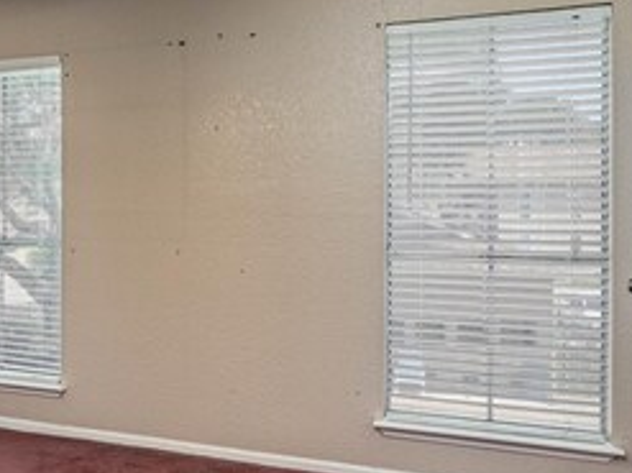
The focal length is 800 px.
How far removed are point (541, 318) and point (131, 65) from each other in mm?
2200

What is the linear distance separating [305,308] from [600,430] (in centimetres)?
126

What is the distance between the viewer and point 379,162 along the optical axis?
368cm

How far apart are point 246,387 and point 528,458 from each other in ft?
3.97

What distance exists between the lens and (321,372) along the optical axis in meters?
3.75

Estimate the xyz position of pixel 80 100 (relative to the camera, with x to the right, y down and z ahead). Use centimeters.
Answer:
(-122, -71, 400)

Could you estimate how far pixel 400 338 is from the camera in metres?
3.72

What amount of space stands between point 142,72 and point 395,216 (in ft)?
4.65

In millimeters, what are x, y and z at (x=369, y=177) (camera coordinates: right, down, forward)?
(209, -264, 3687)

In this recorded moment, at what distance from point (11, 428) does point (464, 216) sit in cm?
255

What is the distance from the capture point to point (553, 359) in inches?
142

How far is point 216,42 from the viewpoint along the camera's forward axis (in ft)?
12.5

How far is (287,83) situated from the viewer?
3753 millimetres

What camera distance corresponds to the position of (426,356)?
371 cm

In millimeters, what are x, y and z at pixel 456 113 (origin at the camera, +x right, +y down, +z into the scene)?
(565, -529, 3631)

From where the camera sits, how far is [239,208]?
3.82m

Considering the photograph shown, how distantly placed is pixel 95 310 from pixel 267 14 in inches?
67.0

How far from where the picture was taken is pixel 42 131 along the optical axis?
4100 millimetres
